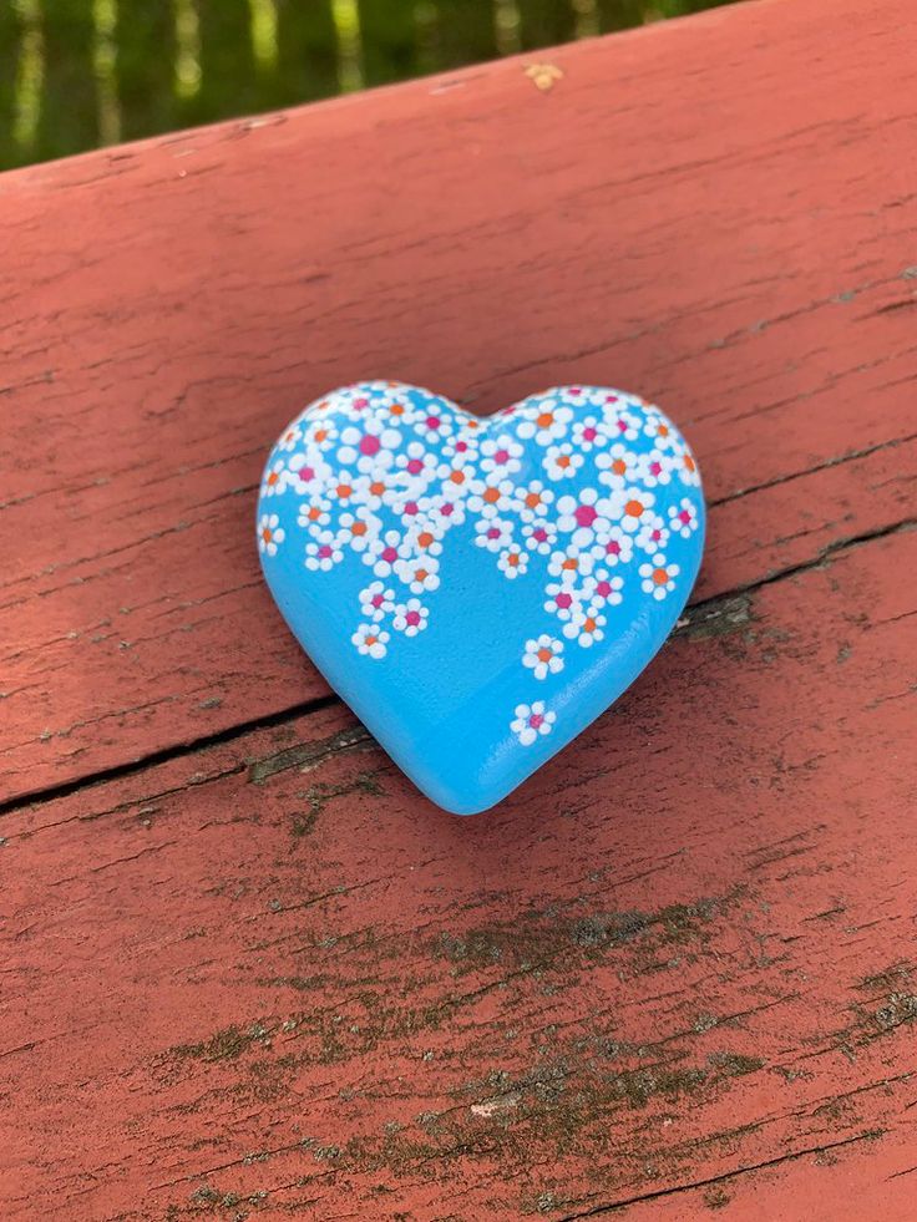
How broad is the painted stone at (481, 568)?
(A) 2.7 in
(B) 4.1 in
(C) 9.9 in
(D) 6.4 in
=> A
